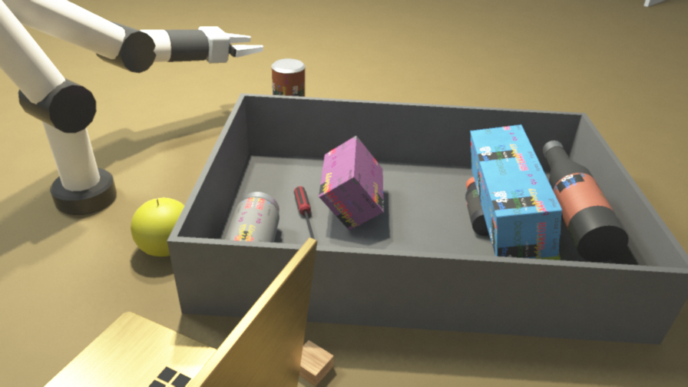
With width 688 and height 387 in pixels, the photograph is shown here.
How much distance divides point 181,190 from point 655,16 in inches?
69.94

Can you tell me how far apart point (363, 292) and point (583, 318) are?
267 millimetres

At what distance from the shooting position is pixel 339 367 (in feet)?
2.01

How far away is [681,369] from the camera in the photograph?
0.63m

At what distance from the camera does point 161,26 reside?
5.123ft

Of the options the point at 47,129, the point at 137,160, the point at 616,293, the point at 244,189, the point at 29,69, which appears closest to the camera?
the point at 616,293

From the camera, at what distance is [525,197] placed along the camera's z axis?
64.2 cm

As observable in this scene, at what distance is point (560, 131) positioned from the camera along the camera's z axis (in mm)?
930

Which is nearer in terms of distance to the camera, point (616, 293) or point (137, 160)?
point (616, 293)

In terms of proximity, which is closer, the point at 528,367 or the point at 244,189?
the point at 528,367

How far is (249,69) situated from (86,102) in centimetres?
61.1

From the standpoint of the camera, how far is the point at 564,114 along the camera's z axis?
0.91m

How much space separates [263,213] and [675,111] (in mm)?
1019

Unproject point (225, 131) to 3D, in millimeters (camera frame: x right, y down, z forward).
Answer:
(-182, -95, 813)

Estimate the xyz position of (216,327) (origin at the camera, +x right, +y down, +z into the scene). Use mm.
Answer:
(-158, 165, 654)

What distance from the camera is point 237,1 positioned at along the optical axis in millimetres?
1805

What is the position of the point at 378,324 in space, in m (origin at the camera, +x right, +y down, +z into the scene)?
(0.044, 0.164, 0.663)

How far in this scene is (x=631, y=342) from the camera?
659mm

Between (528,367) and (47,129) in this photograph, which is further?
(47,129)

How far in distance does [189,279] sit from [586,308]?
0.47 meters

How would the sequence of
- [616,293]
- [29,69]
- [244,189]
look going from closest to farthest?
[616,293] → [29,69] → [244,189]

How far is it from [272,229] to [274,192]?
0.16m

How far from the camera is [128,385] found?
1.869 ft
